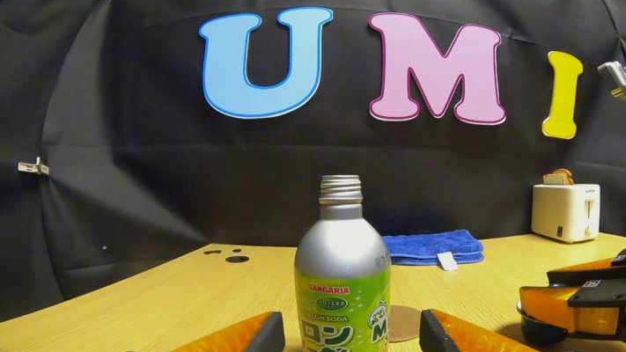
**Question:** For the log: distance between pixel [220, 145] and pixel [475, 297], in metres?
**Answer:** 0.623 m

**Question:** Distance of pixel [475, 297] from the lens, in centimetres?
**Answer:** 33.5 cm

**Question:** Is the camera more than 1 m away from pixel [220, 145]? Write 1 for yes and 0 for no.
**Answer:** 0

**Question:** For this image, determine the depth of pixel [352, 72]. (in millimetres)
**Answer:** 589 mm

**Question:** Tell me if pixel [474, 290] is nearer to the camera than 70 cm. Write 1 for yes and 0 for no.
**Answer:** 1

